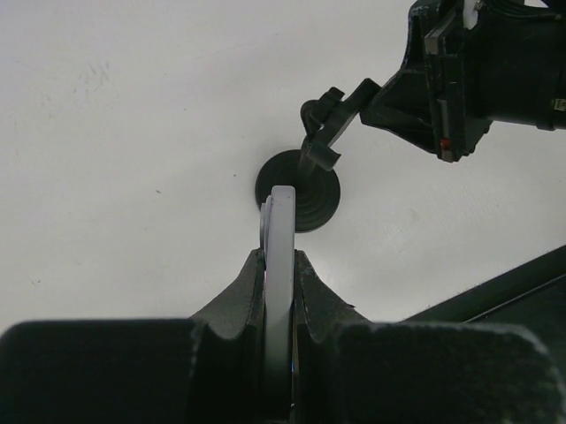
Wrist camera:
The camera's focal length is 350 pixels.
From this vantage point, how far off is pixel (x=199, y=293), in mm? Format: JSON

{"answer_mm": 427}

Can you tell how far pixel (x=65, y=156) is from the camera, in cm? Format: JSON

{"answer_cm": 45.4}

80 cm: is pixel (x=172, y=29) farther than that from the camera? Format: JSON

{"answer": false}

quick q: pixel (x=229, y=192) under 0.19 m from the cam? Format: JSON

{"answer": false}

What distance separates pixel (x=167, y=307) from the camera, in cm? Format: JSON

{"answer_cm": 42.0}

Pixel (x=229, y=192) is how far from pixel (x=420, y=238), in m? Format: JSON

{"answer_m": 0.261}

